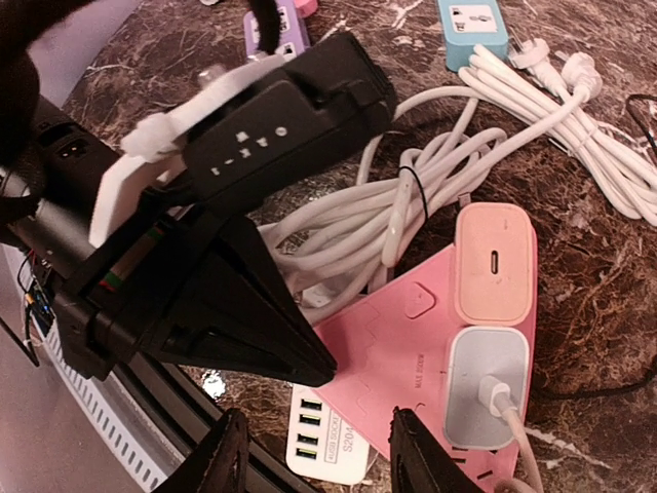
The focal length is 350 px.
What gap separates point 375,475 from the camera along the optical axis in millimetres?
191

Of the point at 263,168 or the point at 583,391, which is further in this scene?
the point at 583,391

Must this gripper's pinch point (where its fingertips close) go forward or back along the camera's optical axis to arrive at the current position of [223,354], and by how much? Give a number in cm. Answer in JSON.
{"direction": "forward", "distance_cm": 5.0}

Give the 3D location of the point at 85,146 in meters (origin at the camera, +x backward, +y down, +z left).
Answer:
(-0.113, -0.040, 0.092)

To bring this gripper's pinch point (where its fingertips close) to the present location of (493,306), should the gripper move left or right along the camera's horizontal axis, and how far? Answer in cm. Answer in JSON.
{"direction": "right", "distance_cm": 5.7}

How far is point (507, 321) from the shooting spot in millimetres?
103

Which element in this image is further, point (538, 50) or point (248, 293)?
point (538, 50)

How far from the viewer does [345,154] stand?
0.072 metres

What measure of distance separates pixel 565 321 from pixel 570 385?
4.1cm

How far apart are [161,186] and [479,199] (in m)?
0.189

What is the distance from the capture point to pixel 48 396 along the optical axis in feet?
0.975

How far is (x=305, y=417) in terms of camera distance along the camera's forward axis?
18.7 cm

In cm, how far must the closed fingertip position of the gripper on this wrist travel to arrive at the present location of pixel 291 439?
11.0

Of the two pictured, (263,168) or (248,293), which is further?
(248,293)

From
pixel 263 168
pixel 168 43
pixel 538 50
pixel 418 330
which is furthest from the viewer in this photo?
pixel 168 43

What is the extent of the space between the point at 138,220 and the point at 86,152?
0.134ft

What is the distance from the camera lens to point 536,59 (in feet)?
0.637

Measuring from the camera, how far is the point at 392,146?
0.242 metres

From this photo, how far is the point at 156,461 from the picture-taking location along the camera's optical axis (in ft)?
0.779

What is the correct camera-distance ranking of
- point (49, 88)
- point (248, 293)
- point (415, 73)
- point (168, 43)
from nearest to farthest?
point (248, 293) → point (415, 73) → point (168, 43) → point (49, 88)

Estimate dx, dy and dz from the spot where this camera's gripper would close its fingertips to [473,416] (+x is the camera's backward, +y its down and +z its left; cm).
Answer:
(-0.6, 0.4, -5.1)

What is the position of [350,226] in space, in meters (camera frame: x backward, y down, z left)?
(-0.175, -0.010, -0.016)

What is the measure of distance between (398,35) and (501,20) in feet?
0.303

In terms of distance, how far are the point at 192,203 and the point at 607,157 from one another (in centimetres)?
23.5

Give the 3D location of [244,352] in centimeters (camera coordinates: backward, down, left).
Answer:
(-14.5, 4.5, 3.2)

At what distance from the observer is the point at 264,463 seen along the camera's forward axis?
8.43 inches
